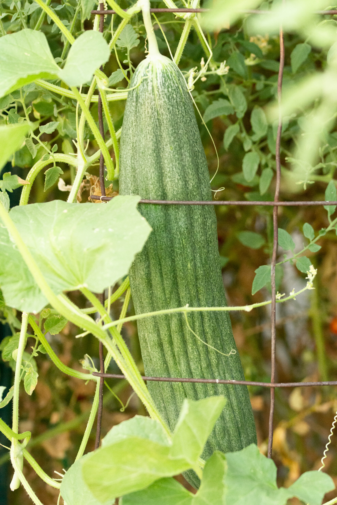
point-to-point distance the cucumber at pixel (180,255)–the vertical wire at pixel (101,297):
77 millimetres
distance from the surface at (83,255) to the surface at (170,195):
110 millimetres
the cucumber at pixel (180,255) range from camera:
587 millimetres
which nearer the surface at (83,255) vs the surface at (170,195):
the surface at (83,255)
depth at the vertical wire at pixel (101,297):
597 millimetres
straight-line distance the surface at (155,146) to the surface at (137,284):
121 millimetres
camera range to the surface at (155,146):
568 millimetres
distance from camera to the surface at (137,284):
604 millimetres
